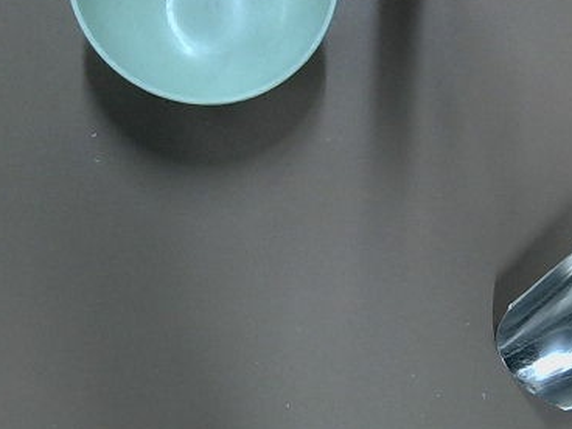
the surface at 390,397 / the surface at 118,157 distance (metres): 0.208
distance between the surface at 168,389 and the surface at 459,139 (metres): 0.222
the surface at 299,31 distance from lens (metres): 0.392
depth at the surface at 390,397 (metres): 0.409
